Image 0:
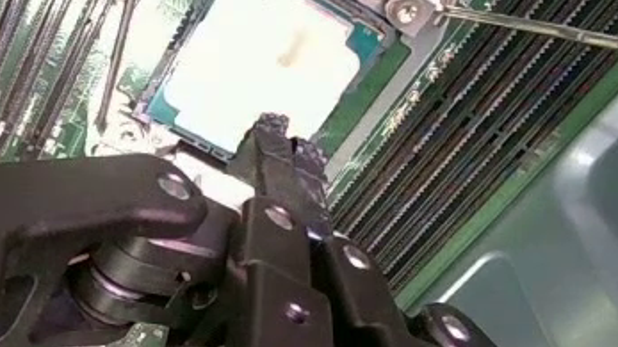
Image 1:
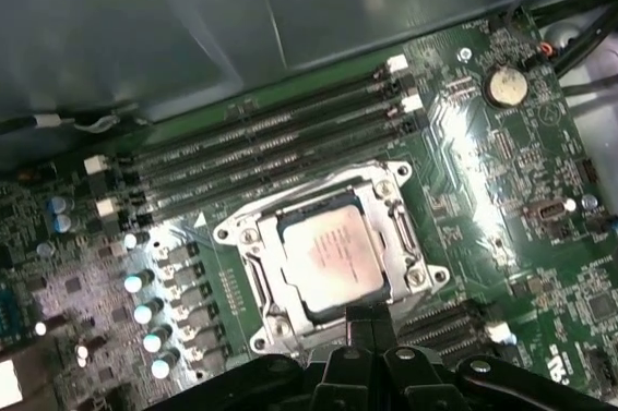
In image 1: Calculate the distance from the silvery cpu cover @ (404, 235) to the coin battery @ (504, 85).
Close to 92 millimetres.
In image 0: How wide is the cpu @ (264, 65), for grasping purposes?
Close to 43 millimetres.
